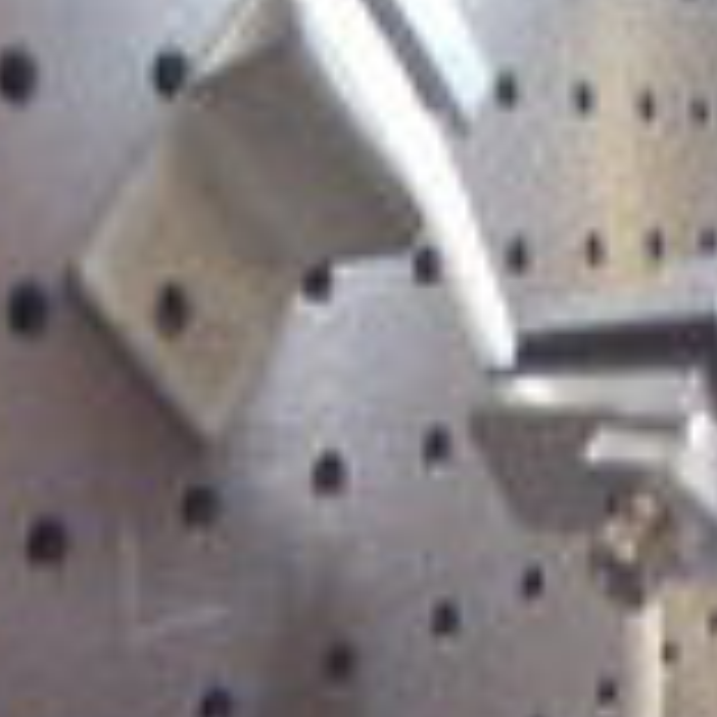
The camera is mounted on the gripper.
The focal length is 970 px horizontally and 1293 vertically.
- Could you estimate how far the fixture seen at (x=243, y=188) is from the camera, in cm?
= 14.5
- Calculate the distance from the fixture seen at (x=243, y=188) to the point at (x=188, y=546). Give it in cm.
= 4.1
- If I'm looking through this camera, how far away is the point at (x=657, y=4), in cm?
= 22.1
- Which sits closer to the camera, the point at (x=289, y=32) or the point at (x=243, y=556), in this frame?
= point at (x=289, y=32)
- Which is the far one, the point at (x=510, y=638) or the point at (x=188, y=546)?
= point at (x=510, y=638)
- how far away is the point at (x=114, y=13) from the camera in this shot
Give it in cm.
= 13.5
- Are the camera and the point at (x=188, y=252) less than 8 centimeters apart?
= No.
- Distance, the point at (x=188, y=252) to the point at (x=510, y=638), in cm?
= 9.1
